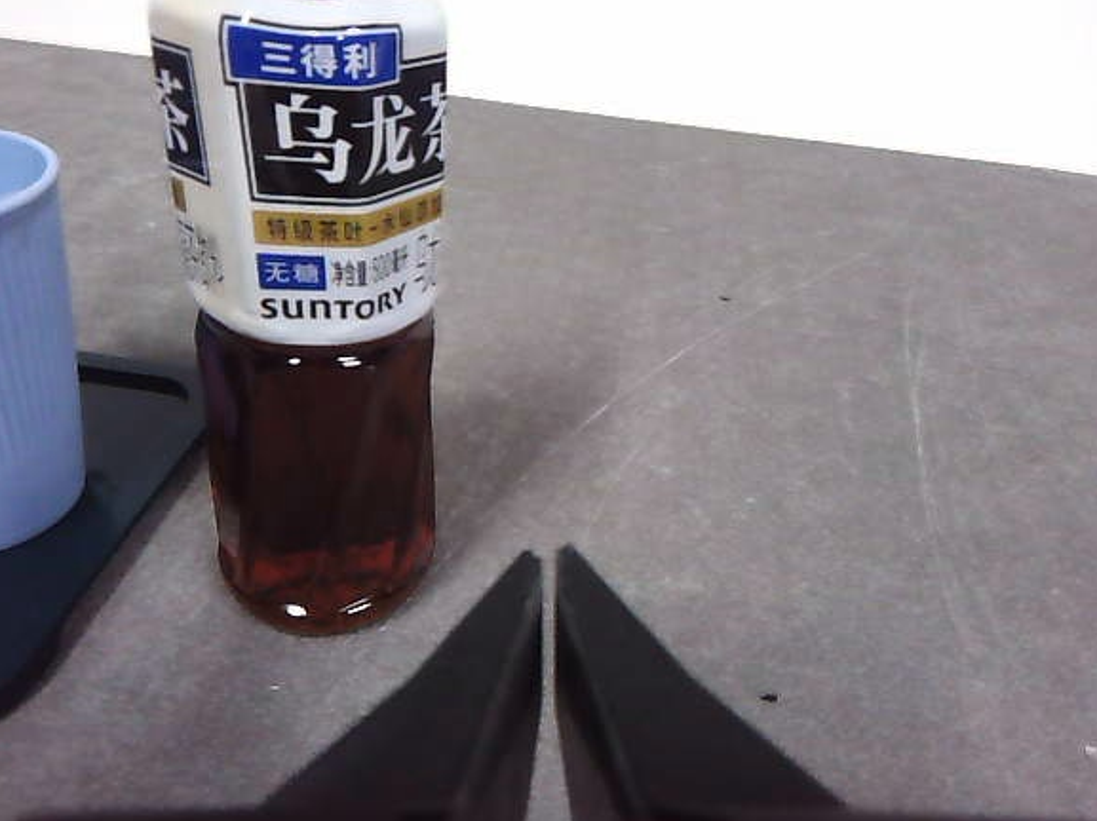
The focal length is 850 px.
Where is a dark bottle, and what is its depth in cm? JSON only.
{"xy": [297, 27], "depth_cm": 15.9}
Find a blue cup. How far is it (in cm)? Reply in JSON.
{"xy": [2, 455], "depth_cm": 24.1}
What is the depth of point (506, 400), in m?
0.355
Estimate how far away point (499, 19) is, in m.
0.653
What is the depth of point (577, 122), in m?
0.669
